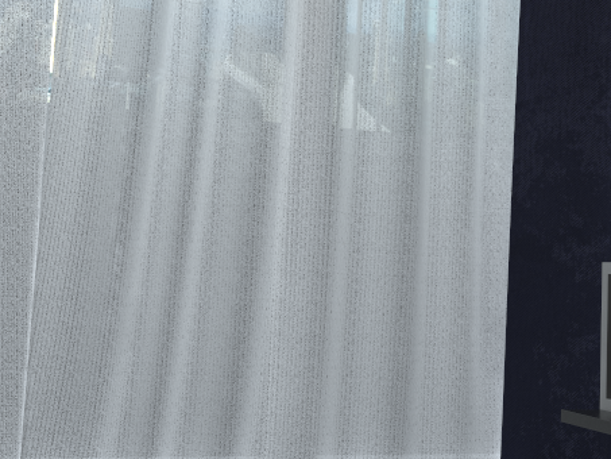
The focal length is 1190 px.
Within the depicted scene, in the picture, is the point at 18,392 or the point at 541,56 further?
the point at 541,56

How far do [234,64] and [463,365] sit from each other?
0.72 metres

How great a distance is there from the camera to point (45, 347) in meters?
2.09

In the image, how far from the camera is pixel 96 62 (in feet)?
7.05

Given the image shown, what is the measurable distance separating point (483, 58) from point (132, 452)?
100 cm

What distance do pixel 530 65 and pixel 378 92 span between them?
0.32 meters

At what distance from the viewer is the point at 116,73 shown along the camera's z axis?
2.14 metres

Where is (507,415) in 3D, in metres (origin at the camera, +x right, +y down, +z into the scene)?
(0.39, 0.36, 2.35)

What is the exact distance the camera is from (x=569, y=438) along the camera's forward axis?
2.35m

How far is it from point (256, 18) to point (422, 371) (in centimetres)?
74

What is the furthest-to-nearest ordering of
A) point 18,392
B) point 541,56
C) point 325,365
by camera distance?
point 541,56, point 325,365, point 18,392

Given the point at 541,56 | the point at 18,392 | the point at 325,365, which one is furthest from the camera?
the point at 541,56

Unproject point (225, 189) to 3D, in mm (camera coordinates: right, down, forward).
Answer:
(-145, -74, 2207)

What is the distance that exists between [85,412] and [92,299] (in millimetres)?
189

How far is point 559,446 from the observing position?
7.71 feet

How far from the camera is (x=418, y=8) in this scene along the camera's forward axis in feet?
7.39

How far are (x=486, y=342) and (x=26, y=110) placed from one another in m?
0.98

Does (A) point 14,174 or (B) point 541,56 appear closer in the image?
(A) point 14,174

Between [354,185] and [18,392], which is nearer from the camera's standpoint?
[18,392]

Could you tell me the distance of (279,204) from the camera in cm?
222

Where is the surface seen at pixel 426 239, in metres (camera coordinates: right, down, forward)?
(0.24, 0.02, 2.32)

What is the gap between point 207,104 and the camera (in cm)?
217

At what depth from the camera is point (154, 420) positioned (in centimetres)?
212
